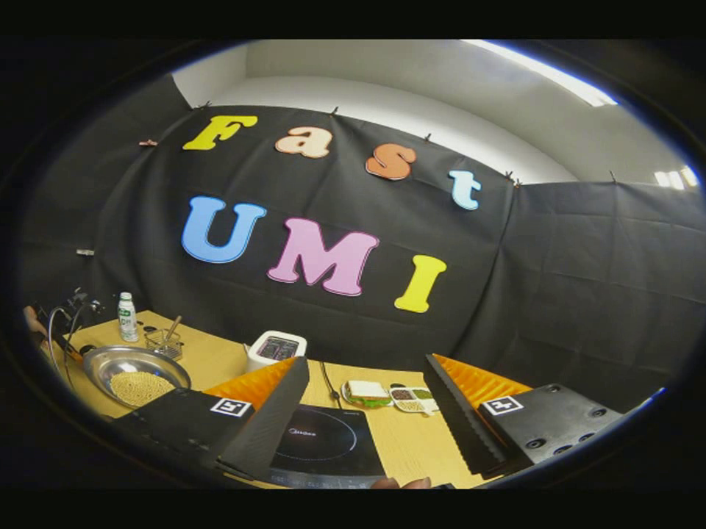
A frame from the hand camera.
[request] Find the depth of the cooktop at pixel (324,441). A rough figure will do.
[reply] Approx. 304 mm
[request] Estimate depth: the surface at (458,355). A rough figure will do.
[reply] Approx. 944 mm
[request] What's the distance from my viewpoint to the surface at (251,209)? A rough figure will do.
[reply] Approx. 812 mm
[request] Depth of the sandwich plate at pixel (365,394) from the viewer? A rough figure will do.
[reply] Approx. 535 mm
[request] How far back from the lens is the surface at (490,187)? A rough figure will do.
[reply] Approx. 979 mm
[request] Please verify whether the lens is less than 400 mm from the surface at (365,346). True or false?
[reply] False
